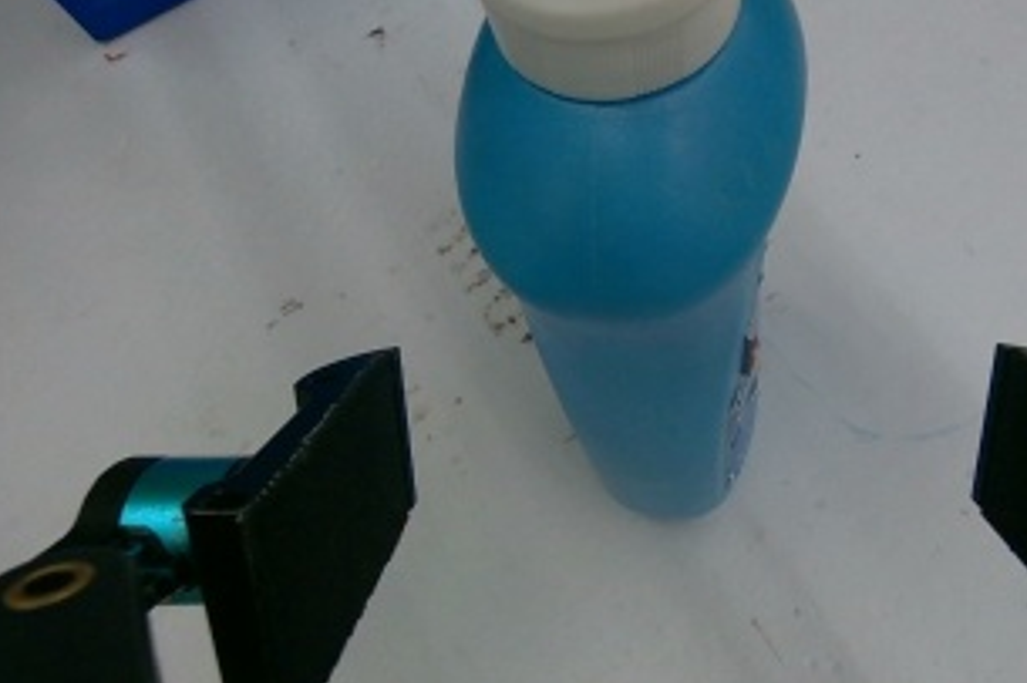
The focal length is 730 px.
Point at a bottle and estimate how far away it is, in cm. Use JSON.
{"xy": [634, 89], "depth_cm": 8.8}
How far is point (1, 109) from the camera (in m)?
0.355
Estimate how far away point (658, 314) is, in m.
0.101
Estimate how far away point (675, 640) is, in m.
0.226
